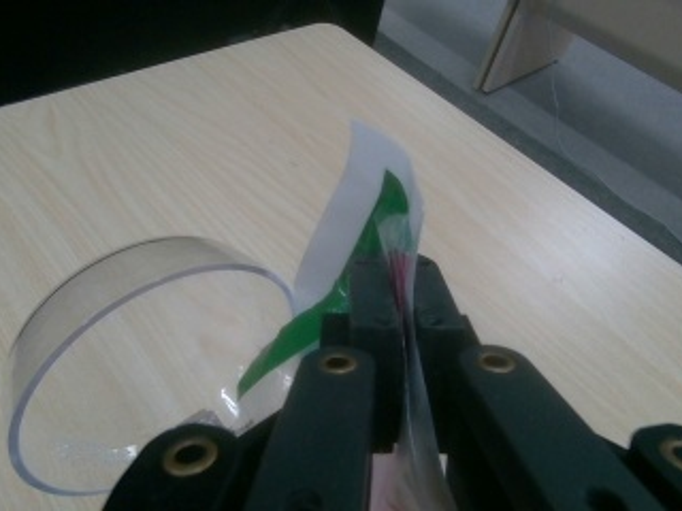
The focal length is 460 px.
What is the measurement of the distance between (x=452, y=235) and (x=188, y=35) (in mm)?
466

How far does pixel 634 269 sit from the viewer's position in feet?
1.277

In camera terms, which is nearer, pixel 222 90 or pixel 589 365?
pixel 589 365

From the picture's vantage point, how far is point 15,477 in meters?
0.231

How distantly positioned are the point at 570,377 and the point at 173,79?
42.8 cm

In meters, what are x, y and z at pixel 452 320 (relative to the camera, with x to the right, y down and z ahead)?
(0.020, 0.011, 0.082)

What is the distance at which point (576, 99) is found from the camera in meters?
1.829

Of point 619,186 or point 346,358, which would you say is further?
point 619,186

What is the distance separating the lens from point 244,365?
0.285 m

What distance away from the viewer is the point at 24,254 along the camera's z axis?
12.14 inches

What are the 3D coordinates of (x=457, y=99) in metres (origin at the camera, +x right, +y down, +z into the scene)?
(0.426, -0.574, 1.692)

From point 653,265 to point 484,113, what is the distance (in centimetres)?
139.0

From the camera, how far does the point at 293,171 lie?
0.395 meters

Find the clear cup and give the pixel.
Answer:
(143, 360)

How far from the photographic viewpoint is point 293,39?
525mm

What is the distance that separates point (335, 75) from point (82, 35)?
305 mm

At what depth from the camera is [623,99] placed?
1890 mm

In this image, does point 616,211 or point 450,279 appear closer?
point 450,279
